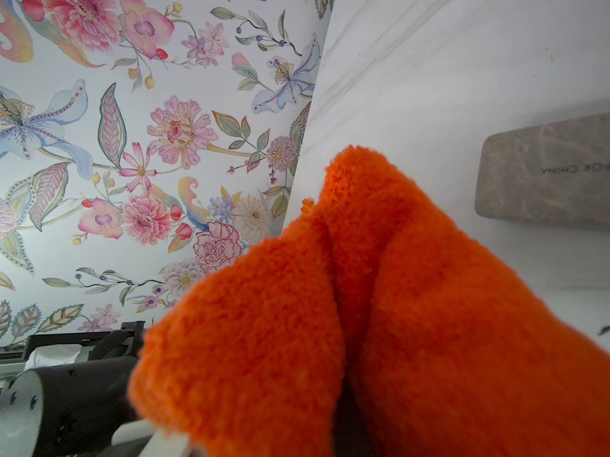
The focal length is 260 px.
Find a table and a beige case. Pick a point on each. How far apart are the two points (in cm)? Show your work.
Table: at (462, 78), depth ≈ 28.0 cm
Beige case: at (582, 171), depth ≈ 16.3 cm
Offset across the image ≈ 11.5 cm
Depth offset = 28.0 − 16.3 = 11.7 cm
Straight-line distance = √(offset across the image² + depth offset²) = √(11.5² + 11.7²) = 16.4 cm
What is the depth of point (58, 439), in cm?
14.1
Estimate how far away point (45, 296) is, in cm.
60.7
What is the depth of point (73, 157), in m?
0.553
